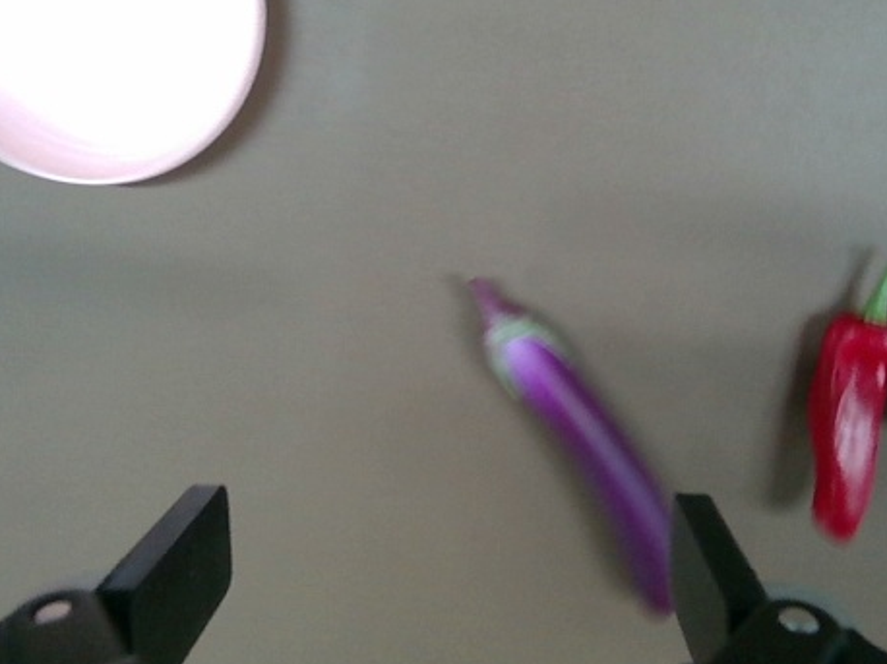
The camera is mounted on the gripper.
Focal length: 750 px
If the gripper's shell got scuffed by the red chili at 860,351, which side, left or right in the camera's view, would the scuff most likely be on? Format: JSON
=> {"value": "right"}
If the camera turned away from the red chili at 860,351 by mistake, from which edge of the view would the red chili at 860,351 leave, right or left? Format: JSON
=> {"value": "right"}
